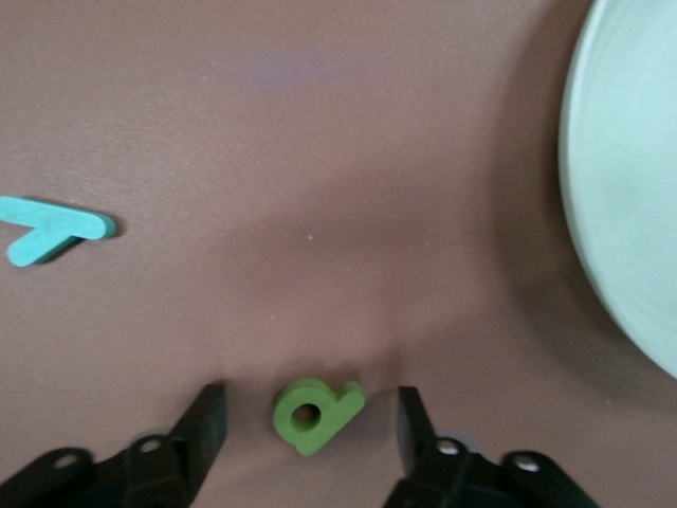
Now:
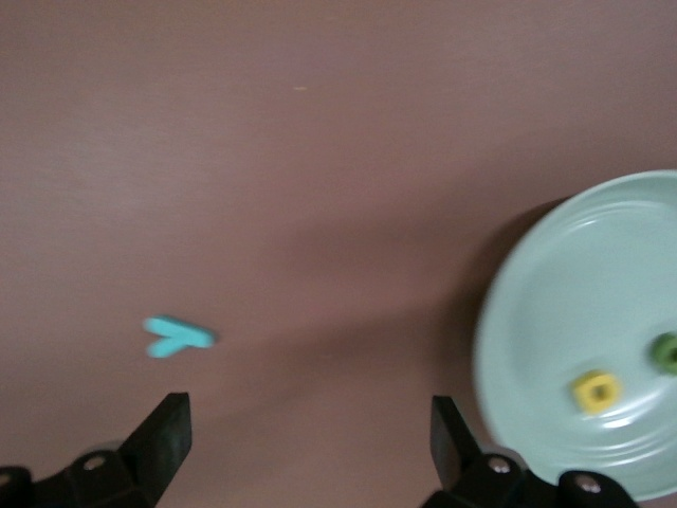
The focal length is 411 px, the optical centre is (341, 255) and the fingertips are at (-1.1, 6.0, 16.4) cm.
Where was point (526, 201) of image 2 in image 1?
out of view
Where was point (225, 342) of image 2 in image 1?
[137, 233]
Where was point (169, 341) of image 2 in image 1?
[37, 233]
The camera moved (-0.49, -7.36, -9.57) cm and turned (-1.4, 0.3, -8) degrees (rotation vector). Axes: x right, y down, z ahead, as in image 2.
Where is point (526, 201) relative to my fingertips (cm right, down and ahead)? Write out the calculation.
Same point in image 1: out of view, so can't triangulate
Estimated depth: about 24.2 cm
Right of the camera = (x - centre x) * depth / focal length = (526 - 341) * 24.2 / 411 = 10.9 cm
Down from the camera = (y - centre y) * depth / focal length = (201 - 255) * 24.2 / 411 = -3.2 cm
Offset = (right, down, depth) - fingertips = (10.9, -3.2, 24.2) - (-1.1, 6.0, 16.4) = (12.0, -9.2, 7.8) cm
If I closed now, would that point be between the fingertips? no
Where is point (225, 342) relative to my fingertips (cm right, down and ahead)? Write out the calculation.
Same point in image 1: (137, 233)
Lens distortion: small
With the camera's turn undone = (137, 233) rotated by (1.4, -0.3, 8) degrees = (140, 194)
Parallax in y = 194 - 342 = -148 px
Pixels from centre = 194 - 255 = -61 px
Depth = (focal length * move down - pixels from centre * move ahead) / parallax = (411 * (-7.36) - (-61) * (-9.57)) / (-148) = (-3024.96 - 583.77) / (-148) = -3608.73 / (-148) = 24.4 cm
Right of the camera = (x - centre x) * depth / focal length = (225 - 341) * 24.4 / 411 = -6.9 cm
Down from the camera = (y - centre y) * depth / focal length = (342 - 255) * 24.4 / 411 = 5.2 cm
Offset = (right, down, depth) - fingertips = (-6.9, 5.2, 24.4) - (-1.1, 6.0, 16.4) = (-5.8, -0.8, 8.0) cm
If I closed now, would that point be between the fingertips? no
